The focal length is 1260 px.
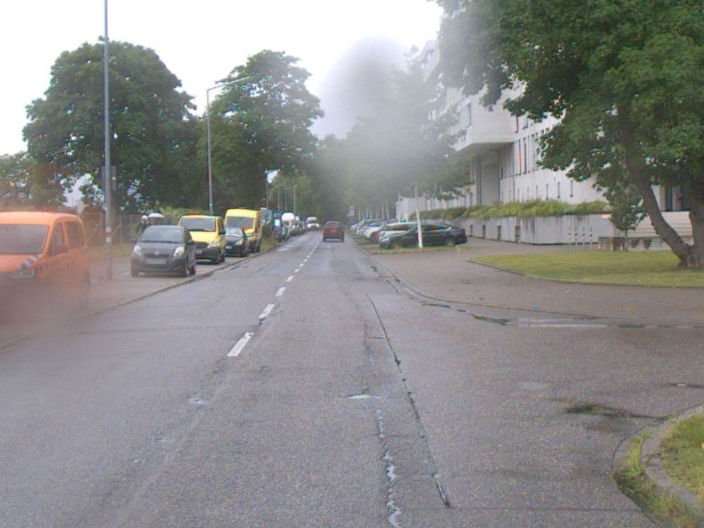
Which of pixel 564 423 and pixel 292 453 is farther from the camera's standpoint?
pixel 564 423

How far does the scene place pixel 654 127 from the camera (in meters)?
30.6

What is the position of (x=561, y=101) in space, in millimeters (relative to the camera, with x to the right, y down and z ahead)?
(5133, -3784, 30633)

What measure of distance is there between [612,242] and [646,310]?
30.7 metres

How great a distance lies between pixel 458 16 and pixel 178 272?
39.8 ft

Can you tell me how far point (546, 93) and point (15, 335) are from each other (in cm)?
1609

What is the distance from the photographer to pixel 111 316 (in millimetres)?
22177

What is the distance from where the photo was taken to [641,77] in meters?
27.1

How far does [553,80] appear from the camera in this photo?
30878 millimetres

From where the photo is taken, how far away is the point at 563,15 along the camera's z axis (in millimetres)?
29631

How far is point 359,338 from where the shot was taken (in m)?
16.8

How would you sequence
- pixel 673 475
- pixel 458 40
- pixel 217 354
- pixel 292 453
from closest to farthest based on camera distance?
1. pixel 673 475
2. pixel 292 453
3. pixel 217 354
4. pixel 458 40

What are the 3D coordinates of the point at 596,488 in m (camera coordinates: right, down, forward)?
(1.43, 1.25, 7.40)

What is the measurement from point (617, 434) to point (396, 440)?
1604 mm

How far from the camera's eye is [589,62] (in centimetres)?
2884

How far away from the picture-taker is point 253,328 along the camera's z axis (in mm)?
18805

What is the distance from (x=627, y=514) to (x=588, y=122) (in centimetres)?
2229

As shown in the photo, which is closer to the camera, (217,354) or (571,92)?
(217,354)

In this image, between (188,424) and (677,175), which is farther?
(677,175)

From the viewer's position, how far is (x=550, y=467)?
7.96m

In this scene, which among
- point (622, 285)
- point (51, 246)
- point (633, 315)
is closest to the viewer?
point (633, 315)

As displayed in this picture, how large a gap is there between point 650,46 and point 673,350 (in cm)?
1366

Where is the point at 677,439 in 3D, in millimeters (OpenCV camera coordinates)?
(2230, 1141, 8644)
